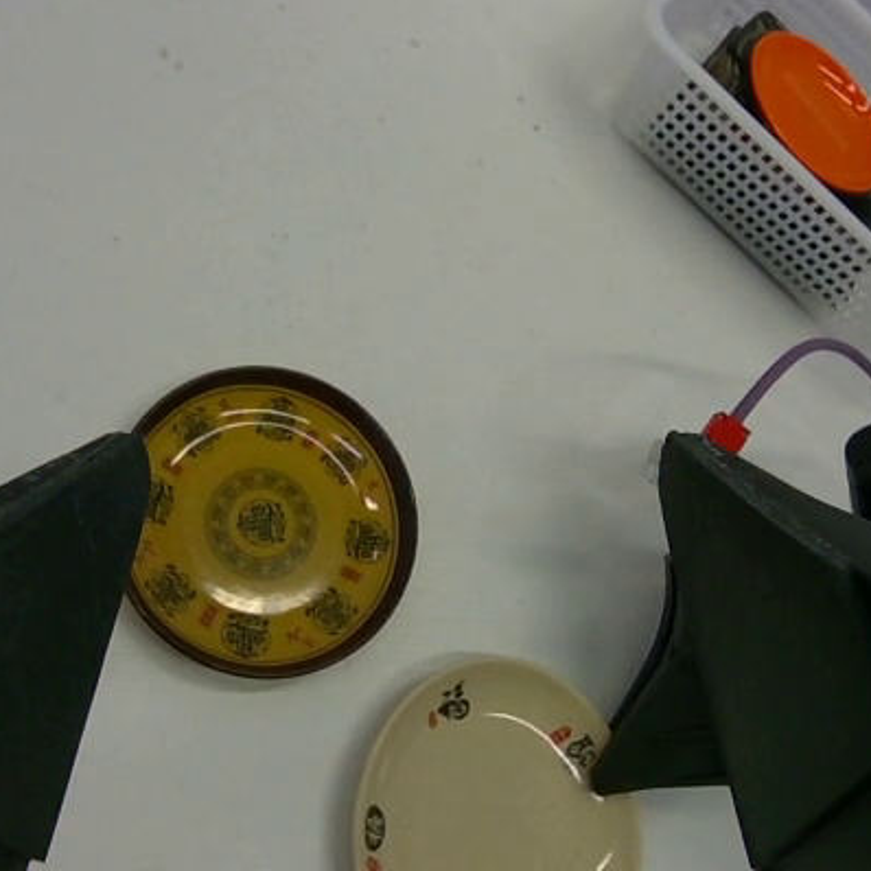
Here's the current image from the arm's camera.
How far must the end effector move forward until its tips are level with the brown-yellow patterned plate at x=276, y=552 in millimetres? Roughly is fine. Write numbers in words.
One hundred three millimetres

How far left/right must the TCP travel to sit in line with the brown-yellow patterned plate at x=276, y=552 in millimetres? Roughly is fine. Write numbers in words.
Left by sixty-nine millimetres

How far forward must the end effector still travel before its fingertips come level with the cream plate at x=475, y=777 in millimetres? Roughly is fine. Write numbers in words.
Eighteen millimetres

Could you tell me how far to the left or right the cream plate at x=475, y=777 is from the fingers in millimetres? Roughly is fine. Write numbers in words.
Right by twenty-five millimetres

